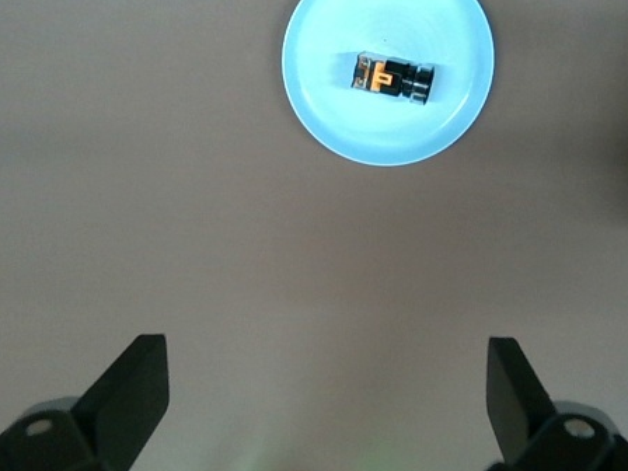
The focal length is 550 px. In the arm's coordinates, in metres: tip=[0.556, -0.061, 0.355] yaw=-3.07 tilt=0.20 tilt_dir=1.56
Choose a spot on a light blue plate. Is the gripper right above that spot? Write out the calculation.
Light blue plate: pixel (403, 7)
Where the gripper would land: (356, 118)
Error right in the picture ≈ 0.044 m
Error up in the picture ≈ 0.099 m
Picture right, in the arm's axes = (cos(yaw), sin(yaw)) = (cos(-3.07), sin(-3.07)) = (-0.997, -0.072)
Picture up, in the arm's axes = (-sin(yaw), cos(yaw)) = (0.072, -0.997)
Move = error right × picture right + error up × picture up = 0.044 × (-0.997, -0.072) + 0.099 × (0.072, -0.997) = (-0.037, -0.102) m
Goal = tip + move = (0.556, -0.061) + (-0.037, -0.102) = (0.519, -0.163) m
Length of the move = √((-0.037)² + (-0.102)²) = 0.109 m
Lined up (within 0.02 m)? 0.109 ≥ 0.02, so no
